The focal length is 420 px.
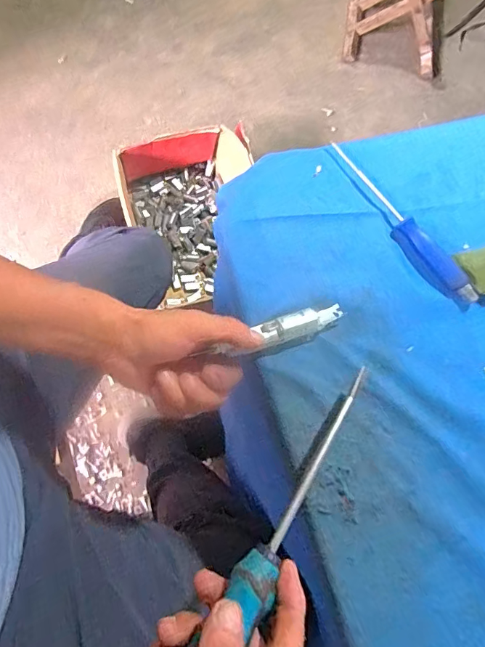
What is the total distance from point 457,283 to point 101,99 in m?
1.038

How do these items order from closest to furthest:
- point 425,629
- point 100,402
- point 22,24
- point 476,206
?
point 425,629 < point 476,206 < point 100,402 < point 22,24

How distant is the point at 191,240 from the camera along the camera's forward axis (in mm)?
1001

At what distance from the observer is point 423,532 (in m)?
0.390

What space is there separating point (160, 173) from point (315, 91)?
0.549 m

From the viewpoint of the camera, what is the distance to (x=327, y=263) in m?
0.406

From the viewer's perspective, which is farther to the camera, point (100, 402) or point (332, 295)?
point (100, 402)

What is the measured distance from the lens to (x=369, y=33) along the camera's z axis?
3.997 feet

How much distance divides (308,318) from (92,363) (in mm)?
182

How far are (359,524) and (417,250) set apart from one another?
234 mm

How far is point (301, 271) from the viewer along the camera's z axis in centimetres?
40.1

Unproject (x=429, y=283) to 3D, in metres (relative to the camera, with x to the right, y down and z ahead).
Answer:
(0.167, -0.044, 0.422)

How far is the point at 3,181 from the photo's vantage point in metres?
0.964

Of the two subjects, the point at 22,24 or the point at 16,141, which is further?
the point at 22,24

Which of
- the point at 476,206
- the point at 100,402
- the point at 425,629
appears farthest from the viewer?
the point at 100,402

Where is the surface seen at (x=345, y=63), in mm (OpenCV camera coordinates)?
(308, -787, 1200)

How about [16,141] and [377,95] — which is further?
[377,95]

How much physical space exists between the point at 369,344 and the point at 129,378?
210mm

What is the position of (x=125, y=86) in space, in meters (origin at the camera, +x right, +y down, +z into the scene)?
(-0.331, -0.680, 1.059)

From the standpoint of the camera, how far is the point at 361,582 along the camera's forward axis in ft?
1.238

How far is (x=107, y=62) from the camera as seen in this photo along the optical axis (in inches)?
41.70

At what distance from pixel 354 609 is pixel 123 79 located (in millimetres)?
1201

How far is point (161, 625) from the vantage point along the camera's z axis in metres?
0.304
